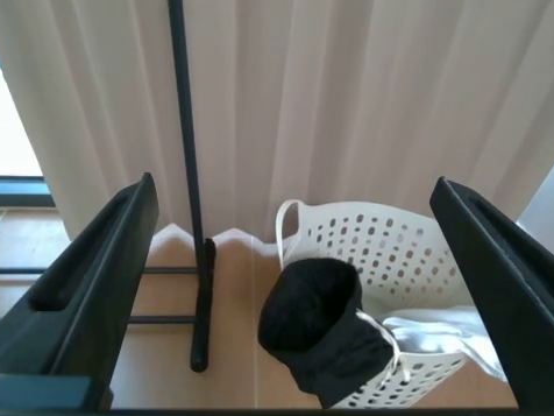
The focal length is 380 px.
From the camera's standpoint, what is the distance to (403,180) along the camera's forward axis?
1114mm

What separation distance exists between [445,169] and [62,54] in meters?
1.049

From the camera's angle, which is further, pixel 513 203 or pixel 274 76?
pixel 513 203

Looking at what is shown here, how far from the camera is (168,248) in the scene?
120.9cm

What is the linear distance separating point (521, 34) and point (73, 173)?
3.904 ft

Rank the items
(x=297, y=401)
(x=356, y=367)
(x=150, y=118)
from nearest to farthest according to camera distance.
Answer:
(x=356, y=367)
(x=297, y=401)
(x=150, y=118)

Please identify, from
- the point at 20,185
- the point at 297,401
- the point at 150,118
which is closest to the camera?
the point at 297,401

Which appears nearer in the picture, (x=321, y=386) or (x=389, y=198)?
(x=321, y=386)

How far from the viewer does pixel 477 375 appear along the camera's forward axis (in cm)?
88.6

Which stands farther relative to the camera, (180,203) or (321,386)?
(180,203)

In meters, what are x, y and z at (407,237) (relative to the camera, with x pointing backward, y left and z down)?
(-0.919, -0.316, 0.071)

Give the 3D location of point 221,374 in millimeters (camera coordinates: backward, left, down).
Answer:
(-853, 125, 379)

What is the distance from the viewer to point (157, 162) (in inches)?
42.20

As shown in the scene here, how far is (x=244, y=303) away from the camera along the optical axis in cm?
103.4

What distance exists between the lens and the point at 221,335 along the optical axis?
37.15 inches

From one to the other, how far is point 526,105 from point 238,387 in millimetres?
1021

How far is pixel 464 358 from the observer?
70.4 cm

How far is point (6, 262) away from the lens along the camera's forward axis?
3.668 feet

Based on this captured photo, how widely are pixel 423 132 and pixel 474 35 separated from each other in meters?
0.253

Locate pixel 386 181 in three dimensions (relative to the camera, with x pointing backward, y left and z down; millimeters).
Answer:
(-1112, -321, -77)

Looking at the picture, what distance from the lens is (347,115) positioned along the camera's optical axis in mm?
962

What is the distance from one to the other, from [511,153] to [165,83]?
968 millimetres

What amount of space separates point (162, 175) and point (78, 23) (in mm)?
429
